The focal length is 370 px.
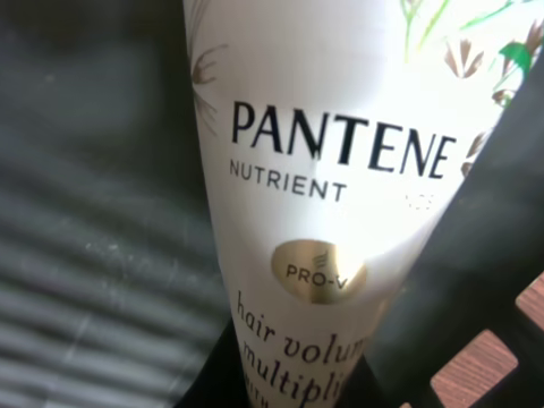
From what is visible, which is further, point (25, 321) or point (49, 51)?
point (25, 321)

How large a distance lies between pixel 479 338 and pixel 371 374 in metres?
0.06

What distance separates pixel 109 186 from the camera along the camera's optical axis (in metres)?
0.10

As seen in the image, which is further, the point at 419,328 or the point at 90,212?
the point at 419,328

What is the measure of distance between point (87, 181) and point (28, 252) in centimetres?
2.9

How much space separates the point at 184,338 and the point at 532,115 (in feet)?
0.40

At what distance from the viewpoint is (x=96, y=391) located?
129 millimetres

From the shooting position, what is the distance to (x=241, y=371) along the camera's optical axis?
0.07 m

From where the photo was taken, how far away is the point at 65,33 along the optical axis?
0.263 ft

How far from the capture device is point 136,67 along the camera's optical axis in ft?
0.28

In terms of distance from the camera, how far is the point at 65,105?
87mm

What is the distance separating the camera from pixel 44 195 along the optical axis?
0.10 meters

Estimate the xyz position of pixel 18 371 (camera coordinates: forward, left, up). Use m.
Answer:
(0.122, 0.084, -0.055)

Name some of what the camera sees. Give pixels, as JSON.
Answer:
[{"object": "white Pantene tube", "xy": [309, 169]}]

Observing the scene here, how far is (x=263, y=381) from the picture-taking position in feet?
0.22

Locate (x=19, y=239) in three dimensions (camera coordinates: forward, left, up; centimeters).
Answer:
(10.1, 6.9, -1.0)

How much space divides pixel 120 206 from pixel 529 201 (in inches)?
4.54
